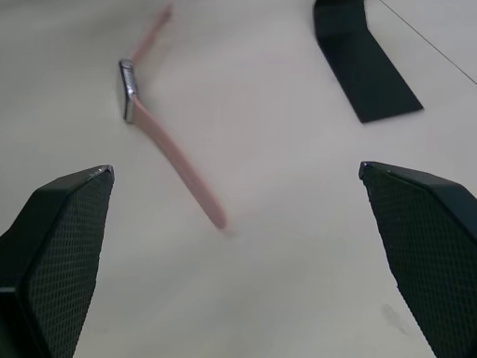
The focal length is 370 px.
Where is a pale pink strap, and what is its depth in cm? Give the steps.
Pixel: (145, 120)
Edge pixels: (134, 107), (226, 224)
Size in the image = √((226 - 134)² + (224 - 107)²) = 149 px
Physical size ≈ 10.3 cm
Depth = focal length · physical size / size in the image = 370 · 10.3 / 149 = 25.6 cm
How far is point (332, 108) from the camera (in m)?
0.278
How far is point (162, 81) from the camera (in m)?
0.281
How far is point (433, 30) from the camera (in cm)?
33.3
